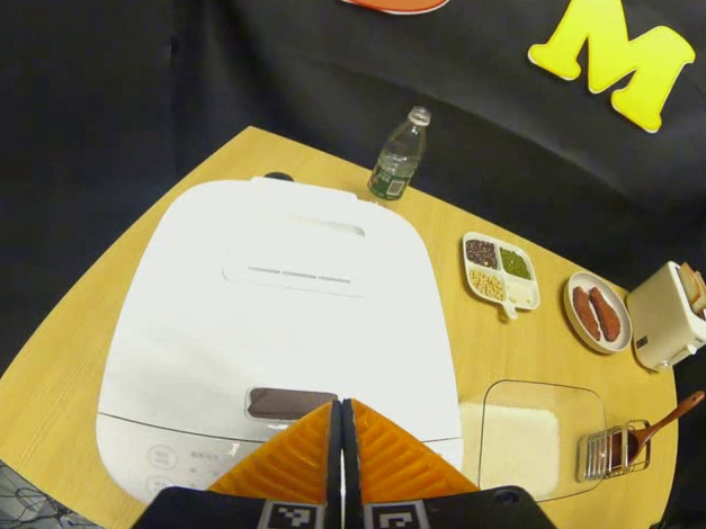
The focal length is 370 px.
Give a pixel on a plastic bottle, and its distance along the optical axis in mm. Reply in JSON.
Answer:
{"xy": [399, 155], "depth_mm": 490}

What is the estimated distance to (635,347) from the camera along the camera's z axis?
0.54 meters

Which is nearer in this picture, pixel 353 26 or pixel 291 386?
pixel 291 386

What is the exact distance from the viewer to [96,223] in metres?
0.66

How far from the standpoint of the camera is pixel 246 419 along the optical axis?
0.16 meters

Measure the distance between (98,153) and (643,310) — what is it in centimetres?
116.5

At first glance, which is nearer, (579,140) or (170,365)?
(170,365)

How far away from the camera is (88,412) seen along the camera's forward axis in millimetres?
258

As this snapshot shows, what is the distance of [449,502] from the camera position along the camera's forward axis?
0.07m

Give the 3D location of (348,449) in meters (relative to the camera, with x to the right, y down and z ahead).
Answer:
(-0.002, 0.070, 0.105)

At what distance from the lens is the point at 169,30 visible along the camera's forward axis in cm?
48.4

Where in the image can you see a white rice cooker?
(283,315)

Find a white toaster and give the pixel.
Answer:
[669,317]

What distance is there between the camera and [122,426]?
0.444 feet

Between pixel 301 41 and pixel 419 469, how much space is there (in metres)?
0.70

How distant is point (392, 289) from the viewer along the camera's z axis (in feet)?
0.82

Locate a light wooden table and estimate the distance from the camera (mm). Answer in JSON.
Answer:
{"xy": [74, 371], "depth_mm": 278}

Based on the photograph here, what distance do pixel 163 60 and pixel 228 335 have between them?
67.8 cm

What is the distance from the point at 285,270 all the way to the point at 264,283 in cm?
1.9

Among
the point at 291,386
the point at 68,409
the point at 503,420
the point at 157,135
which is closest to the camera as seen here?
the point at 291,386

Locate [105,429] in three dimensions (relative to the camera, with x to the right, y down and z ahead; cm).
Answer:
(-12.4, 9.6, 13.1)
